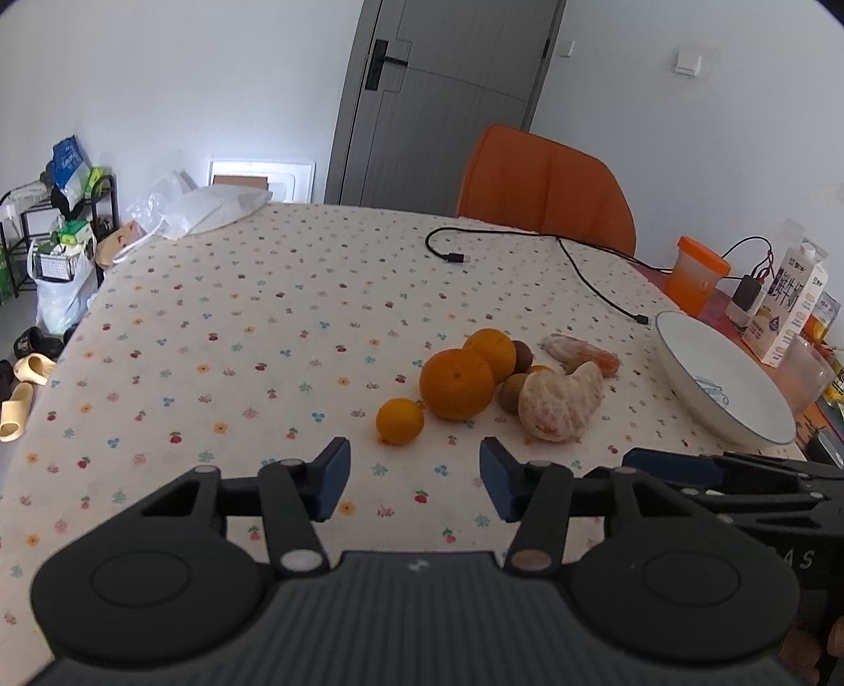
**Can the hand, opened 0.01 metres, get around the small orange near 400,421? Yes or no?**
No.

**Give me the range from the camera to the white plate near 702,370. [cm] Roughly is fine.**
Maybe 36 centimetres.

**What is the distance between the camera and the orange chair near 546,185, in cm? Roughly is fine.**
The orange chair near 546,185 sits about 80 centimetres away.

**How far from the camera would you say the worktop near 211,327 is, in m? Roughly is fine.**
The worktop near 211,327 sits about 0.25 metres away.

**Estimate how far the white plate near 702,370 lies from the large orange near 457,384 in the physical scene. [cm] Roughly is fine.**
About 34 centimetres, straight-line.

